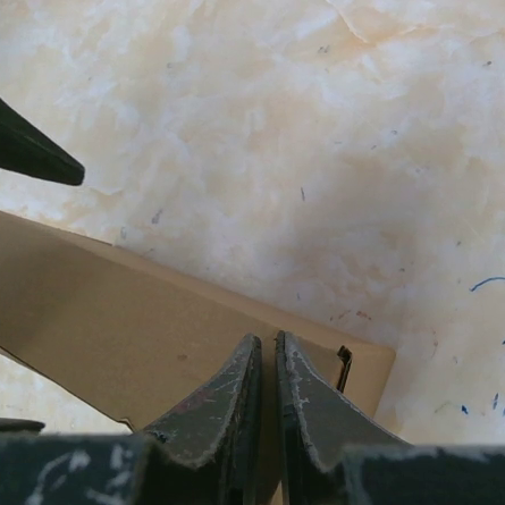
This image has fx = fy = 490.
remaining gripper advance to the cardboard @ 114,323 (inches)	0.5
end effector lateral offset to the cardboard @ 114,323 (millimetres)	52 to the left
